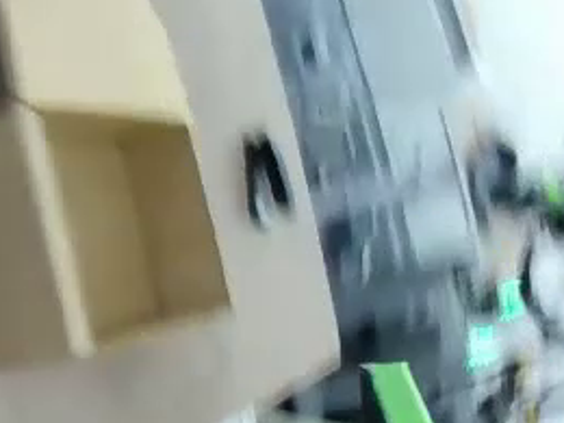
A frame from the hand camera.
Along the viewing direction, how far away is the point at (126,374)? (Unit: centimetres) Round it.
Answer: 70
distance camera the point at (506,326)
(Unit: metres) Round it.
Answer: 2.73
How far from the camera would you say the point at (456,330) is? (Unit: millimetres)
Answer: 2624
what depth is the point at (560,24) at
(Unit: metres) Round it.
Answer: 3.98
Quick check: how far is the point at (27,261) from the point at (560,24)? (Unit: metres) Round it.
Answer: 3.97
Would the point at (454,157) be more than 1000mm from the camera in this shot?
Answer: yep
